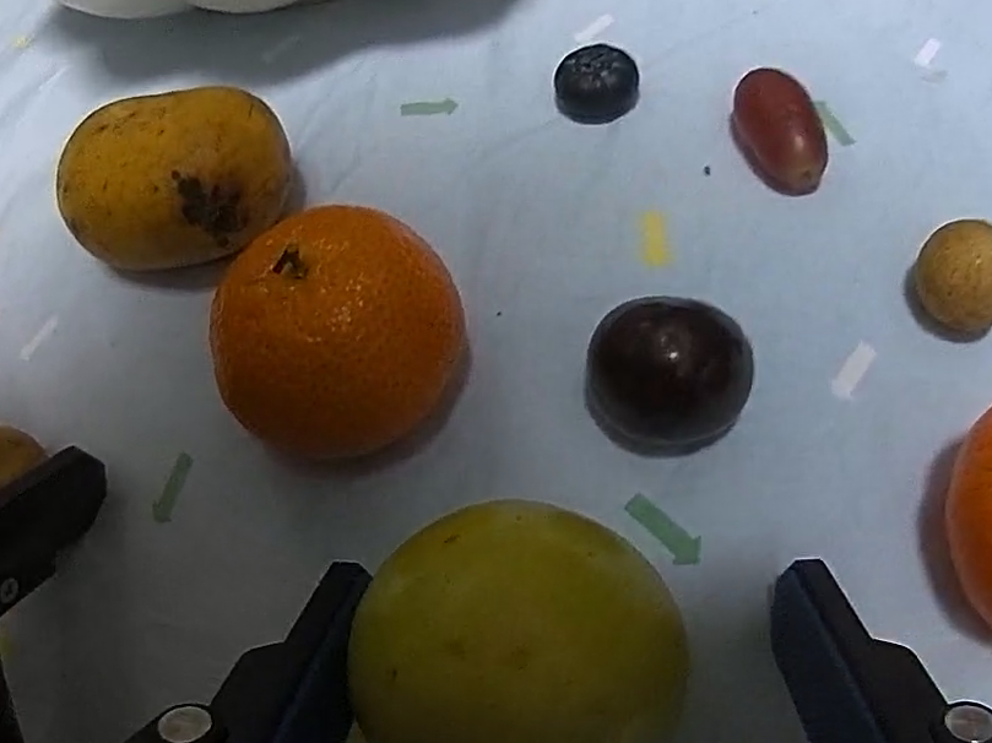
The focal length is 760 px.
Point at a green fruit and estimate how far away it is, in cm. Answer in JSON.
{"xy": [519, 645], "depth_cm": 8.3}
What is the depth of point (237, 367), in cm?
11.8
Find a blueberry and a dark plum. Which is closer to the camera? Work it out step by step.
Blueberry: at (595, 81), depth ~ 17.1 cm
Dark plum: at (670, 368), depth ~ 12.1 cm
Depths: 12.1 < 17.1
Closer: dark plum
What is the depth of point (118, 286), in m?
0.162
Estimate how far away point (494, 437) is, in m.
0.139
